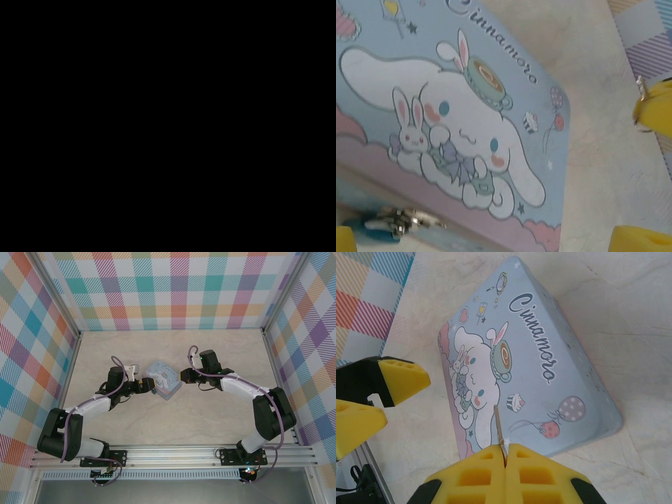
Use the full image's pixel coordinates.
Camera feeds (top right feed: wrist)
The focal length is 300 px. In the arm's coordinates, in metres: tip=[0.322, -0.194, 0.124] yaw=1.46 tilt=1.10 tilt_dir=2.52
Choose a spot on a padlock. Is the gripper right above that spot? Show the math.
Padlock: pixel (380, 224)
Spot straight below the gripper: (420, 248)
Offset right in the image: about 0.003 m
Offset up in the image: about 0.013 m
Image right, in the arm's axes = (cos(yaw), sin(yaw)) = (cos(1.46), sin(1.46)) = (0.111, 0.994)
Image up, in the arm's axes = (-sin(yaw), cos(yaw)) = (-0.994, 0.111)
Move = offset right * image right + offset up * image up = 0.003 * (0.111, 0.994) + 0.013 * (-0.994, 0.111) = (-0.013, 0.004) m
Goal = tip + move = (0.322, -0.194) + (-0.013, 0.004) = (0.309, -0.190) m
Length of the move = sqrt((-0.013)^2 + 0.004^2) = 0.014 m
Lined up (within 0.02 m)? 0.014 < 0.02, so yes
